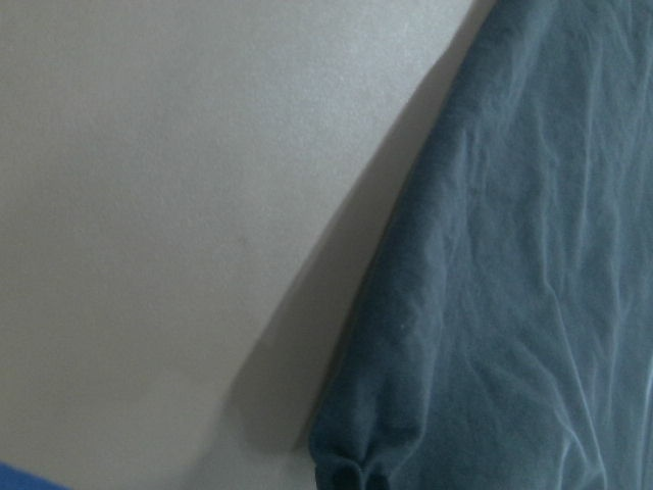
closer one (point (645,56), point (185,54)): point (185,54)
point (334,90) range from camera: 19.9 cm
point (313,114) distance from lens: 19.4 cm
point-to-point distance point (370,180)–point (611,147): 20.9 cm
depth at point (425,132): 22.4 cm
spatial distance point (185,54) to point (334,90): 6.3 cm
